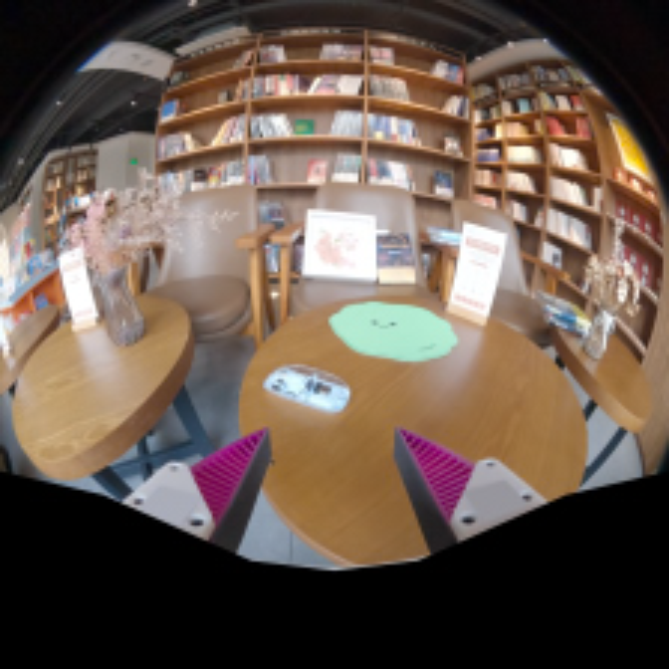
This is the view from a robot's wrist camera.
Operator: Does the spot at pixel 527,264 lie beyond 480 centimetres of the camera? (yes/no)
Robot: No.
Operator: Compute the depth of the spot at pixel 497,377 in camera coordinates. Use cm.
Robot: 38.0
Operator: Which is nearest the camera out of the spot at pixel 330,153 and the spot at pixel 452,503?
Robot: spot at pixel 452,503
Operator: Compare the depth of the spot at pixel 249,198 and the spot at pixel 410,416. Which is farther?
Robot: spot at pixel 249,198
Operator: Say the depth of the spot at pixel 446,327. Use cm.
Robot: 51.9
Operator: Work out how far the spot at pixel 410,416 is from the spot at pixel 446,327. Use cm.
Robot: 27.5
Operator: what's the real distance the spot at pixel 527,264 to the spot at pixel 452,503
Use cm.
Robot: 310.1
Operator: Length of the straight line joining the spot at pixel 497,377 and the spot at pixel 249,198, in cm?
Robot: 113.4
